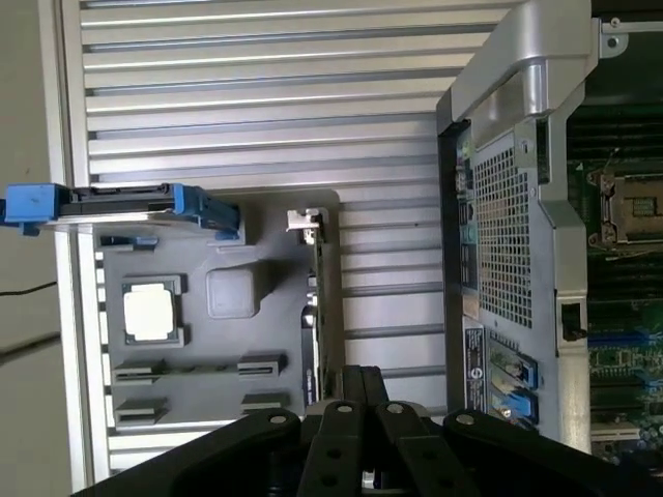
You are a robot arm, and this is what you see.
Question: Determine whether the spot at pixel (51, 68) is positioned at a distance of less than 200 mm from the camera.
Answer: no

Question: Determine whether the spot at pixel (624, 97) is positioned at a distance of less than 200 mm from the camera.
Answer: no

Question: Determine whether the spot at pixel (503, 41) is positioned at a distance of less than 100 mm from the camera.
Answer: no

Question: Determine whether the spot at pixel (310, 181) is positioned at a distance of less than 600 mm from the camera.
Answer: yes

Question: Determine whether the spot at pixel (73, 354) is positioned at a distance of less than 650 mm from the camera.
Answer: yes

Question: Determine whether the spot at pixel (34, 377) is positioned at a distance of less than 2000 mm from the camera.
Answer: yes

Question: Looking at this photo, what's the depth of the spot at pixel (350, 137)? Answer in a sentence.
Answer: In this image, the depth of the spot at pixel (350, 137) is roughly 376 mm.

